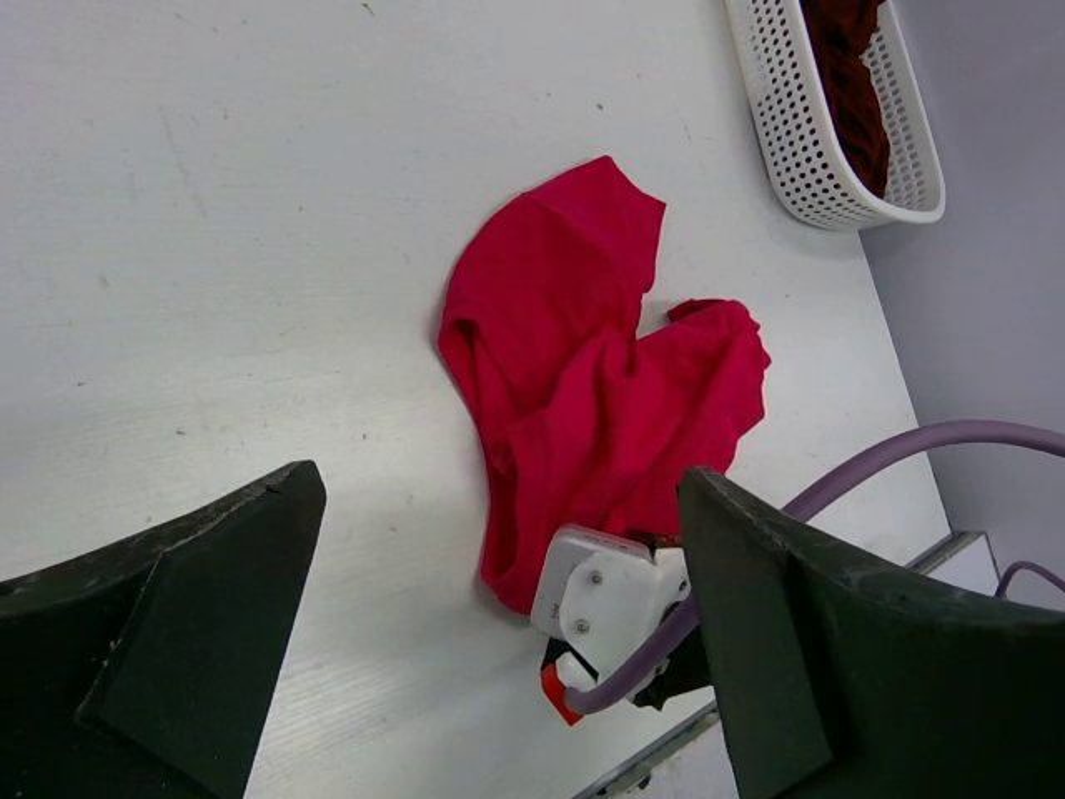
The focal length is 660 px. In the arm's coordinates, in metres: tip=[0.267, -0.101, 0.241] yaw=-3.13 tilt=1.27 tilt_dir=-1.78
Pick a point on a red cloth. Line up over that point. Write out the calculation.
Red cloth: at (593, 416)
Spot straight below the gripper: (254, 552)
Offset right in the image ≈ 0.184 m
Offset up in the image ≈ 0.092 m
Image right, in the arm's axes = (cos(yaw), sin(yaw)) = (cos(-3.13), sin(-3.13)) = (-1.000, -0.012)
Image up, in the arm's axes = (-sin(yaw), cos(yaw)) = (0.012, -1.000)
Move = offset right × image right + offset up × image up = 0.184 × (-1.000, -0.012) + 0.092 × (0.012, -1.000) = (-0.183, -0.094) m
Target = tip + move = (0.267, -0.101) + (-0.183, -0.094) = (0.084, -0.195) m
Distance to move = √((-0.183)² + (-0.094)²) = 0.206 m
Lined up before the move (within 0.02 m)? 0.206 ≥ 0.02, so no
